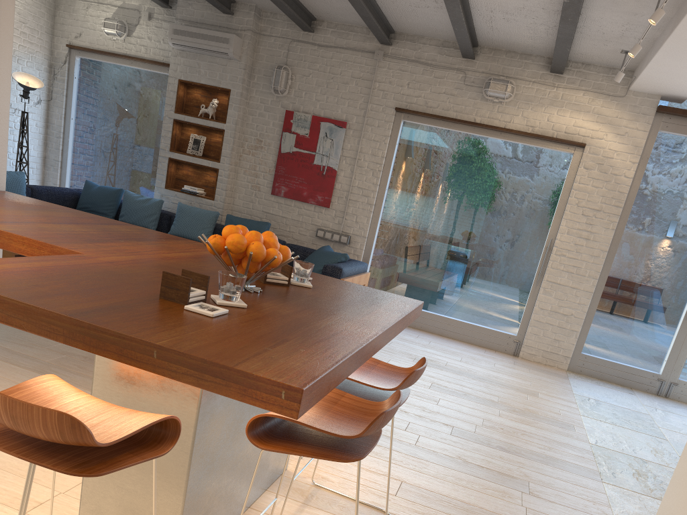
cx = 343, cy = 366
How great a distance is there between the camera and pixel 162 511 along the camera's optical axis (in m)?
1.85

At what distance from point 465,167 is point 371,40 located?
169 centimetres

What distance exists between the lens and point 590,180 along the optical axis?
19.7ft

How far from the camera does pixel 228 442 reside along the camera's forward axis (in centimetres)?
203

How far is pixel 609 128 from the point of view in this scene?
5848 millimetres

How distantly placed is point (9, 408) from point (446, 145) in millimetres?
6019

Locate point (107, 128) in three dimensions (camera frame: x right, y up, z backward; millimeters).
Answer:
(-3038, 3060, -7515)

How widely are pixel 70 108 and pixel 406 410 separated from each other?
21.0ft

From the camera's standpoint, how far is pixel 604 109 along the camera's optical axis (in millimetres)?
5825

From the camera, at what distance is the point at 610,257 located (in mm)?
6133

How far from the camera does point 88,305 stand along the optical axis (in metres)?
1.50

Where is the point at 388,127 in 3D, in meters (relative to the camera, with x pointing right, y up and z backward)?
(0.50, 2.63, -6.44)

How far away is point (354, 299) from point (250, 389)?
1.24 metres

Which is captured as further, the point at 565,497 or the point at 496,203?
the point at 496,203

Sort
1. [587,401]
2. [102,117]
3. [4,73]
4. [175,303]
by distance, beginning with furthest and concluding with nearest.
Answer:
[102,117] → [587,401] → [4,73] → [175,303]

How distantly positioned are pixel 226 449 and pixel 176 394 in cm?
37

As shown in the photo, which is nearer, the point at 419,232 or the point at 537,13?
the point at 537,13

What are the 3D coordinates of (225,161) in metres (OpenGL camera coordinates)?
(-1.39, 2.41, -6.88)

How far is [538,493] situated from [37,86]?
7046 mm

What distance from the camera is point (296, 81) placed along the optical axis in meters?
6.62

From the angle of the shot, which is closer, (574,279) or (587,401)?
(587,401)

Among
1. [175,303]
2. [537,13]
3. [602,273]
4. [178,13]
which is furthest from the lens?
[178,13]

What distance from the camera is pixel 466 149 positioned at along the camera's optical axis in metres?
6.36
